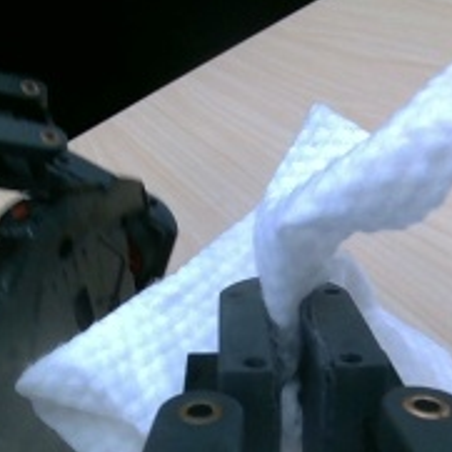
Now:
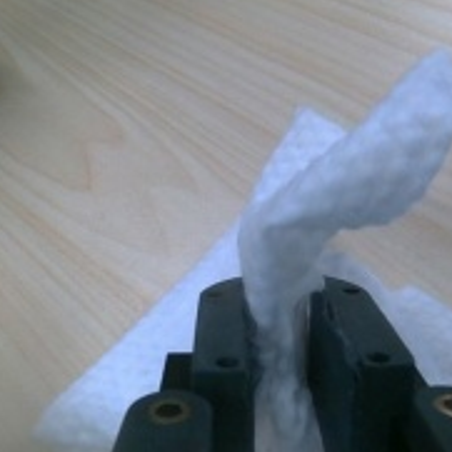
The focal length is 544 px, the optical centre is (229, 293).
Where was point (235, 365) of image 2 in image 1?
on the gripper
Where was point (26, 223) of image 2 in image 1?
out of view
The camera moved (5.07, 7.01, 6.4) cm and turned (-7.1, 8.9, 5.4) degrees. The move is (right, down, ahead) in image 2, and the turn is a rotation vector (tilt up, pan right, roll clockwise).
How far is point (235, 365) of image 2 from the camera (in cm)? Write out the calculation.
Same point in image 1: it moves with the camera, so can't triangulate
Estimated depth ≈ 7.4 cm
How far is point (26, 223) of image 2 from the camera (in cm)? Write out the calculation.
Same point in image 1: out of view, so can't triangulate
Estimated depth ≈ 17.5 cm
